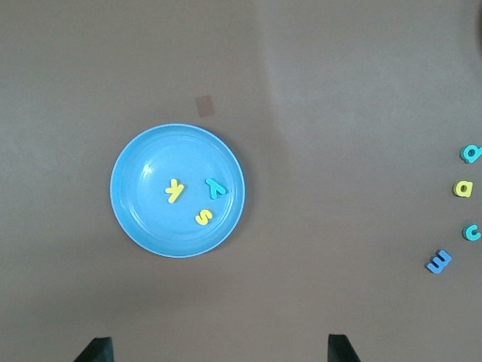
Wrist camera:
1. I'm about to grab the blue plate. How wide is it, in inches? Answer in JSON.
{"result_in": 8}
